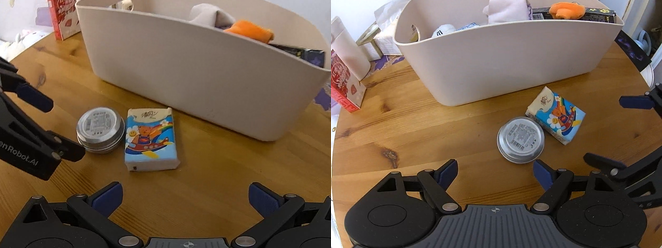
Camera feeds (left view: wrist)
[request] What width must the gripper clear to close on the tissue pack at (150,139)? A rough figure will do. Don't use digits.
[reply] five centimetres
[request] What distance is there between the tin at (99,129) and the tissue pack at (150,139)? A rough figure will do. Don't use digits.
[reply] five centimetres
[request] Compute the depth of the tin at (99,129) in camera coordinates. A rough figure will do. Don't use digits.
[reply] eighteen centimetres
